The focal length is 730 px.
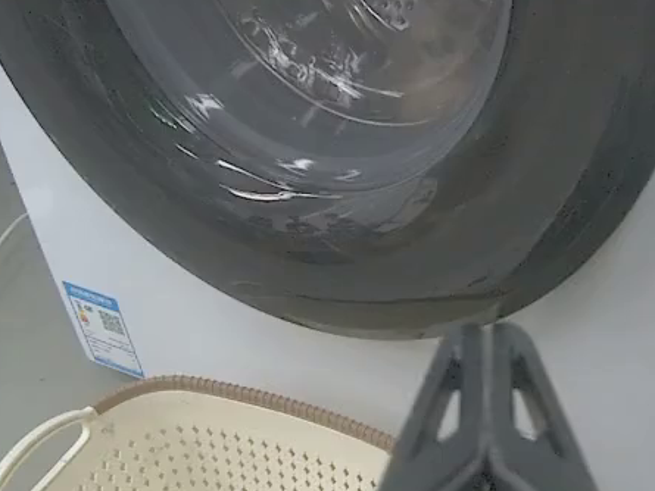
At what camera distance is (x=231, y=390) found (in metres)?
0.604

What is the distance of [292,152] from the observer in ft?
1.814

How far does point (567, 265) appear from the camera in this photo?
38.5 centimetres

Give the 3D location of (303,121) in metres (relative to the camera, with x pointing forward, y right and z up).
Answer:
(0.547, -0.016, 0.090)

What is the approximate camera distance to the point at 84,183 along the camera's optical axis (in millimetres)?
659

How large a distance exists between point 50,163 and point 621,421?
51.5 centimetres

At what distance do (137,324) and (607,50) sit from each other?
1.807 ft

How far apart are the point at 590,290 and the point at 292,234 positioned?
207 millimetres

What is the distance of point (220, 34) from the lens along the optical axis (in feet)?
1.804

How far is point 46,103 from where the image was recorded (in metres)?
0.578

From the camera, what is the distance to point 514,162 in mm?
379

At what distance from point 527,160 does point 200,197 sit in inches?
10.39

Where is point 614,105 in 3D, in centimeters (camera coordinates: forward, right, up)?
(32.4, 13.2, 6.6)

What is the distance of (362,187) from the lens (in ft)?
1.657

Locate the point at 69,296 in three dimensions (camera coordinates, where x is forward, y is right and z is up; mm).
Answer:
(777, -254, -53)

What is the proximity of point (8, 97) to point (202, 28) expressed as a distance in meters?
0.194

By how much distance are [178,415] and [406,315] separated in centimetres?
25.4

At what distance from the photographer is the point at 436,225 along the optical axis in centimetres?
43.3
